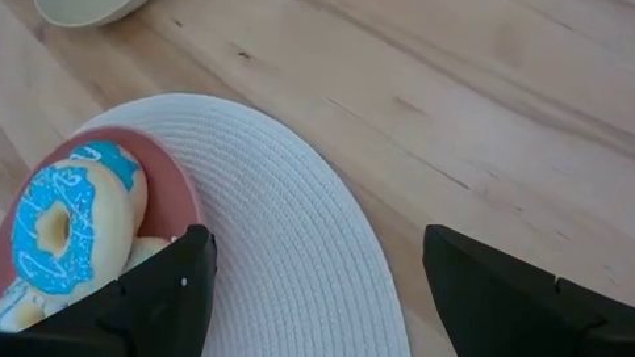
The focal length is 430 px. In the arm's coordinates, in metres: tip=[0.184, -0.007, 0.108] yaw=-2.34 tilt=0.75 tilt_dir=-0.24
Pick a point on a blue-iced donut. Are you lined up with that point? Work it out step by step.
Blue-iced donut: pixel (72, 223)
Where the gripper would land if lowered vertically: (404, 266)
Error right in the picture ~ -0.165 m
Error up in the picture ~ 0.022 m
Picture right, in the arm's axes = (cos(yaw), sin(yaw)) = (cos(-2.34), sin(-2.34)) = (-0.696, -0.718)
Picture up, in the arm's axes = (-sin(yaw), cos(yaw)) = (0.718, -0.696)
Move = error right * picture right + error up * picture up = -0.165 * (-0.696, -0.718) + 0.022 * (0.718, -0.696) = (0.131, 0.103) m
Target = tip + move = (0.184, -0.007) + (0.131, 0.103) = (0.315, 0.096) m
Length of the move = sqrt(0.131**2 + 0.103**2) = 0.167 m
Lined up (within 0.02 m)? 0.167 >= 0.02, so no
